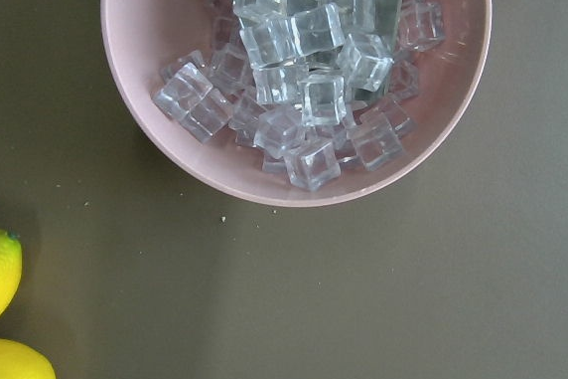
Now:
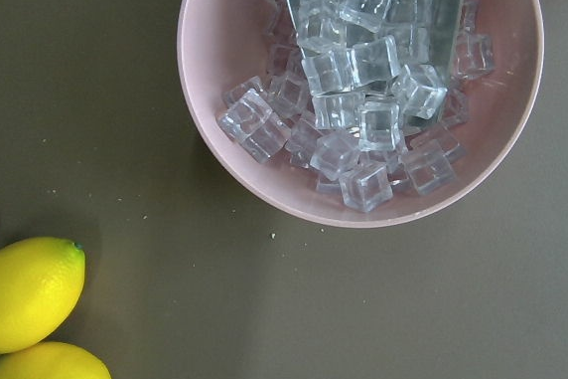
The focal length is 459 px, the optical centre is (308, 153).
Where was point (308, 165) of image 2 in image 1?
[254, 144]
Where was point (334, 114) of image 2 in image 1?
[275, 88]
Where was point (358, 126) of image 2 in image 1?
[302, 101]
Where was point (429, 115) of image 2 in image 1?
[376, 88]
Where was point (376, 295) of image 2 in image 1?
[332, 276]
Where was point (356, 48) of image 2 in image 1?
[298, 16]
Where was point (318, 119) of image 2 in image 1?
[259, 94]
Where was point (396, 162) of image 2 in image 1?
[344, 138]
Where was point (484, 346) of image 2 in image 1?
[441, 323]
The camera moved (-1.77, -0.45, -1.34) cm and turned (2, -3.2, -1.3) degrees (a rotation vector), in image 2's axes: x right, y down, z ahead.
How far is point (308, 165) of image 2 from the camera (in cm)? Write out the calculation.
Match in image 1: (254, 144)
Lens distortion: small
With the camera's turn undone = (254, 144) rotated by (-2, 3.2, 1.3) degrees = (280, 159)
Disparity in x = 280 - 308 = -28 px
Pixels from centre = 280 - 308 = -28 px
Depth = (focal length * move right - pixels from centre * move ahead) / disparity = (459 * (-1.77) - (-28) * (-1.34)) / (-28) = (-812.43 - 37.52) / (-28) = -849.95 / (-28) = 30.4 cm
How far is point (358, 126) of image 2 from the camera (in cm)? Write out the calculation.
Match in image 1: (302, 101)
Lens distortion: small
With the camera's turn undone = (302, 101) rotated by (-2, 3.2, 1.3) degrees = (329, 117)
Disparity in x = 329 - 358 = -29 px
Pixels from centre = 329 - 308 = 21 px
Depth = (focal length * move right - pixels from centre * move ahead) / disparity = (459 * (-1.77) - 21 * (-1.34)) / (-29) = (-812.43 - (-28.14)) / (-29) = -784.29 / (-29) = 27.0 cm
